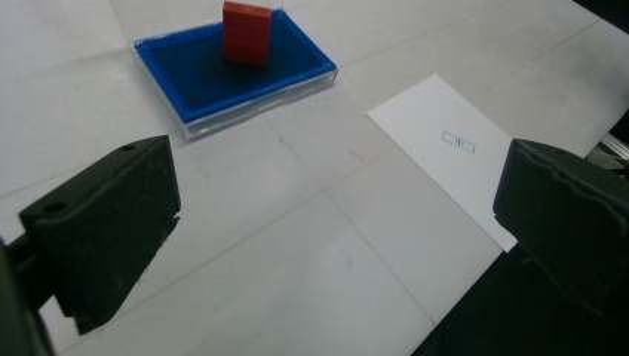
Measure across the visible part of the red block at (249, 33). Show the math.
Physical size ≈ 3.2 cm
Edge pixels: (223, 30), (268, 36)
Size in pixels = sqrt((268 - 223)^2 + (36 - 30)^2) = 45 px
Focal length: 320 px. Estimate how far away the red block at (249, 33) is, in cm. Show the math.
Distance = focal length * physical size / size in pixels = 320 * 3.2 / 45 = 22.8 cm
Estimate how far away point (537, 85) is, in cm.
35.1
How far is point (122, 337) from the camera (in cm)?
15.4
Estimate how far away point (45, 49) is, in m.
0.233
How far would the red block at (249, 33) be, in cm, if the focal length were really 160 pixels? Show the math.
Distance = focal length * physical size / size in pixels = 160 * 3.2 / 45 = 11.4 cm
